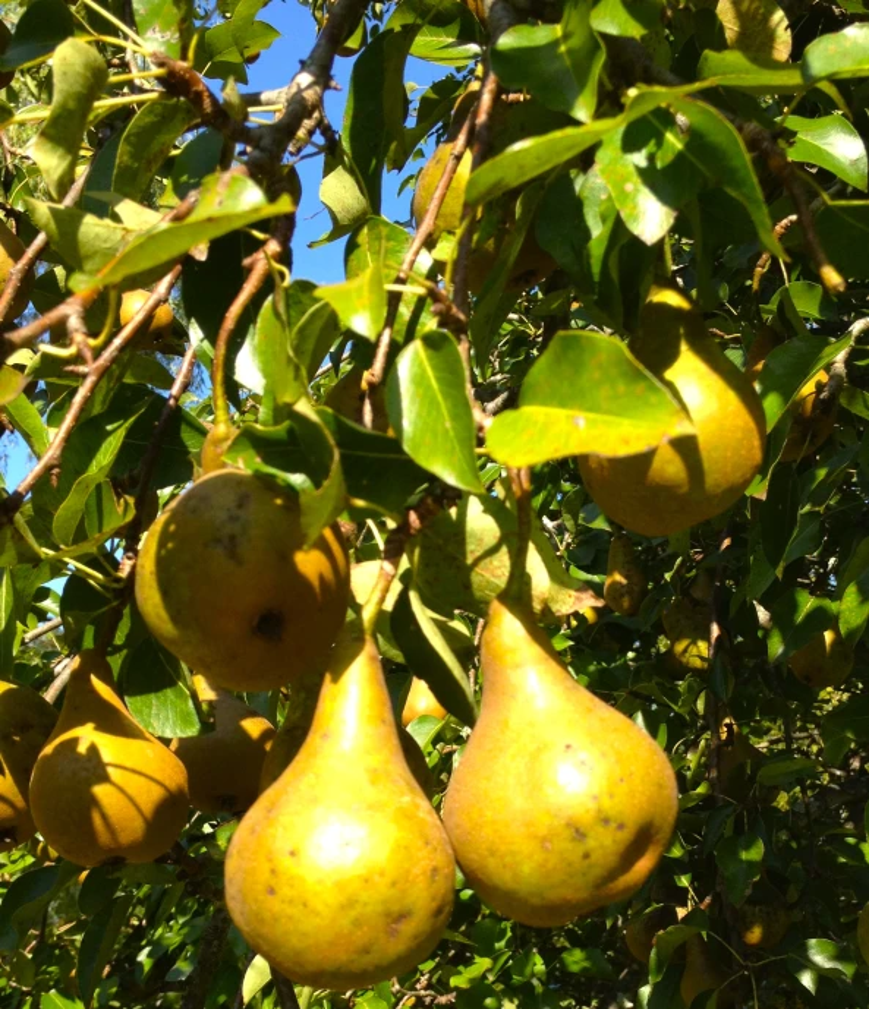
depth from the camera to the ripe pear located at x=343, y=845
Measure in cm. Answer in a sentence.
The ripe pear located at x=343, y=845 appears at a camera distance of 49.5 centimetres.
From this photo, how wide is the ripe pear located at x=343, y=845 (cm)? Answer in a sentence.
The estimated width of the ripe pear located at x=343, y=845 is 6.8 centimetres.
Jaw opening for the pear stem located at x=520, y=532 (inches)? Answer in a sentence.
The real-world width of the pear stem located at x=520, y=532 is close to 0.2 inches.
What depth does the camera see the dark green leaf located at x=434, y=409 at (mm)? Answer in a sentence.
The range from the camera to the dark green leaf located at x=434, y=409 is 519 millimetres.
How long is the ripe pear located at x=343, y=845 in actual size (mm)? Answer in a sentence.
Along its longest axis, the ripe pear located at x=343, y=845 measures 111 millimetres.
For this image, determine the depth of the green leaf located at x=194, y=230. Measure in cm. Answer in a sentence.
Looking through the camera, the green leaf located at x=194, y=230 is about 47.7 centimetres away.
